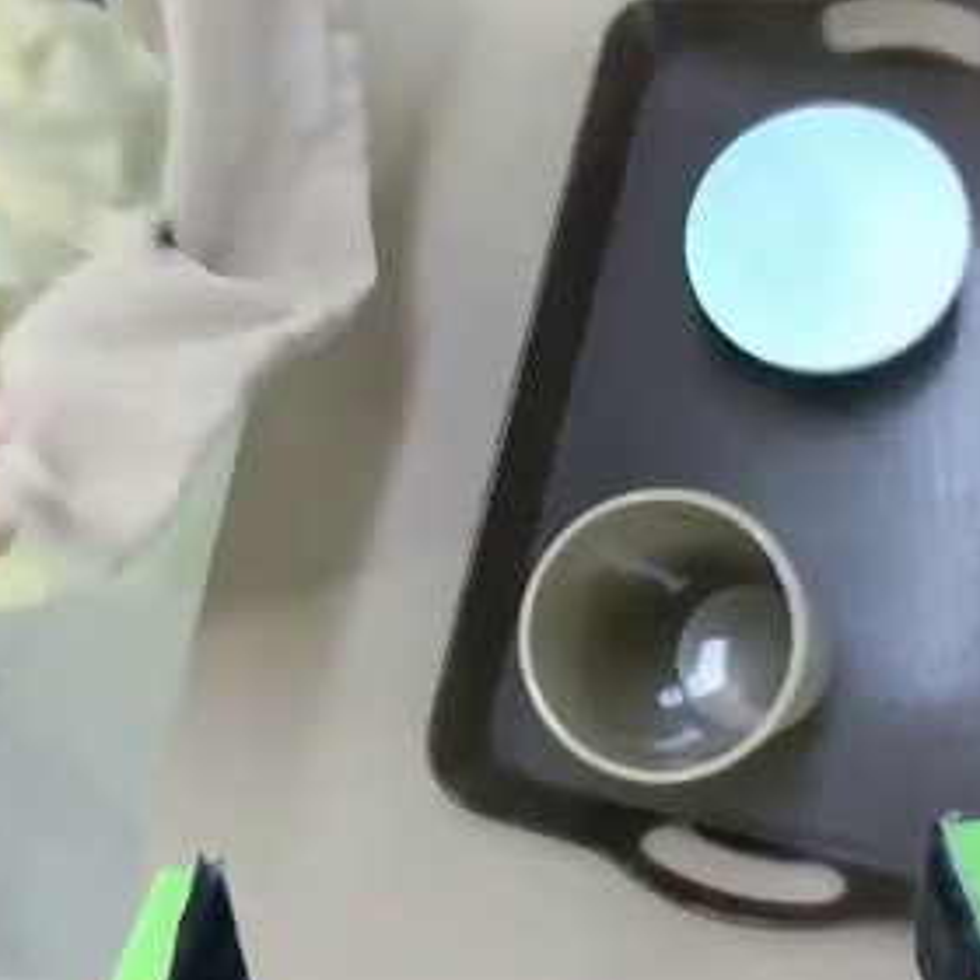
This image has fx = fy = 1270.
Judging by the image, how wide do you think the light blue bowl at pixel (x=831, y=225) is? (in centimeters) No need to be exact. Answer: 11 centimeters
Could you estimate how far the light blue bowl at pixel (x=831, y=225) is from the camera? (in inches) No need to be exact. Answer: 19 inches
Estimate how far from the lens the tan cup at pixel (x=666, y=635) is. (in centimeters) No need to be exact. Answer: 50 centimeters
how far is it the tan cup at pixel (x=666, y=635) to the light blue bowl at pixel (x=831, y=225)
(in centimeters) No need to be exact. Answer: 18 centimeters
